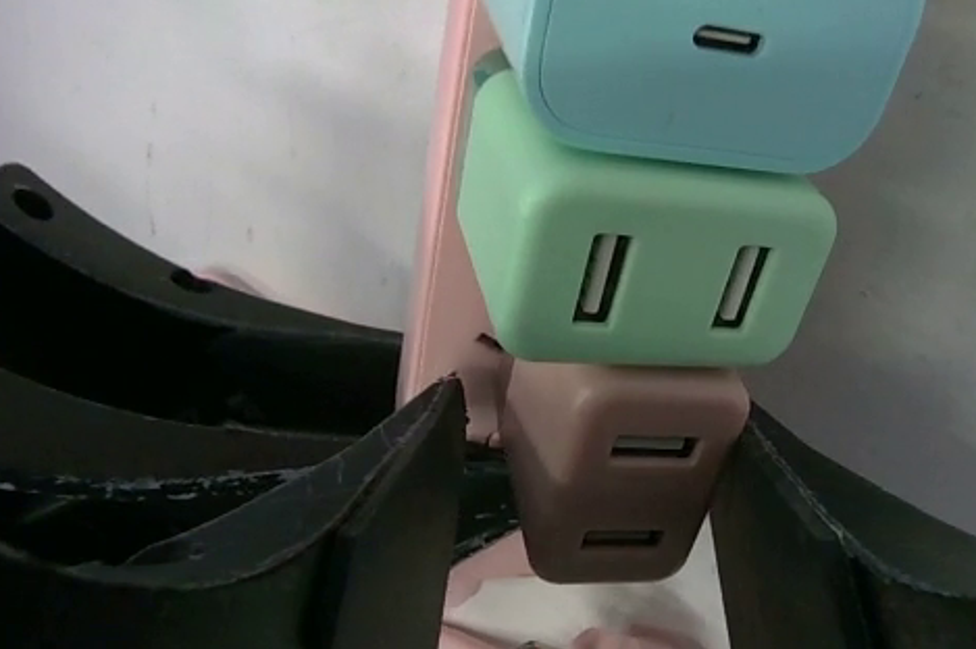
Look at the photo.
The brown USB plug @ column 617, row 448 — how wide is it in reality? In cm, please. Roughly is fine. 3 centimeters
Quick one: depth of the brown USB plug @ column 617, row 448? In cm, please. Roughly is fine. 11 centimeters
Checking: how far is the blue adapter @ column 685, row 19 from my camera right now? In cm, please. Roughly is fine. 8 centimeters
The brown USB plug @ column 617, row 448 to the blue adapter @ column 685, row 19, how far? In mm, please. 57 millimeters
